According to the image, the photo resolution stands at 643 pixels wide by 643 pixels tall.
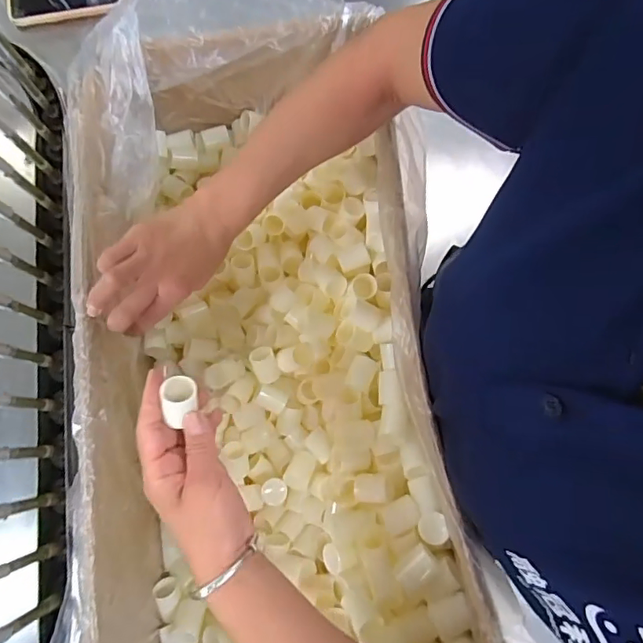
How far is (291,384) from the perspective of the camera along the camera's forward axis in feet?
1.958

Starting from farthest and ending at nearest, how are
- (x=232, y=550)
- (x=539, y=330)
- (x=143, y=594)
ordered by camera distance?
(x=143, y=594)
(x=232, y=550)
(x=539, y=330)

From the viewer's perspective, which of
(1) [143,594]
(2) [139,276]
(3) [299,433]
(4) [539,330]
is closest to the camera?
(4) [539,330]

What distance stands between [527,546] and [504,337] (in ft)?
0.332

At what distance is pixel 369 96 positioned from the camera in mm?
410

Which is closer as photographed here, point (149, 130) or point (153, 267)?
point (153, 267)

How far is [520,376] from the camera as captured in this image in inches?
9.88

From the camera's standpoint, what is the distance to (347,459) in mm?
525

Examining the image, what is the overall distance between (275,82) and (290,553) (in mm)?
519

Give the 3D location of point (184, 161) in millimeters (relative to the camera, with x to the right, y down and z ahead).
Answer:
(-176, -206, 635)

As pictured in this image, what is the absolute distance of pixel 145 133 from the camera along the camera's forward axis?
1.699 feet

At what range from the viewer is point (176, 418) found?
398 mm

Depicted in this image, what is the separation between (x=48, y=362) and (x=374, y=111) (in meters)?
0.454

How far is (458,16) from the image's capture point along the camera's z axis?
0.323m

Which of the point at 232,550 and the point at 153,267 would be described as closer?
the point at 232,550

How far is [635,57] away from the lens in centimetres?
20.7

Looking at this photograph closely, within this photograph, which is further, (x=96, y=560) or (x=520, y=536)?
(x=96, y=560)

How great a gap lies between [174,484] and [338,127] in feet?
1.048

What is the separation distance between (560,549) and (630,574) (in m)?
0.033

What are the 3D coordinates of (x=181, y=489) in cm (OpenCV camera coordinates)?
(-10.5, 12.5, 38.5)

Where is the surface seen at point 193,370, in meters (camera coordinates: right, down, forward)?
(-0.151, 0.057, 0.598)

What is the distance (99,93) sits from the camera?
0.502 m

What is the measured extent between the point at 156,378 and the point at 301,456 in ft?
0.726
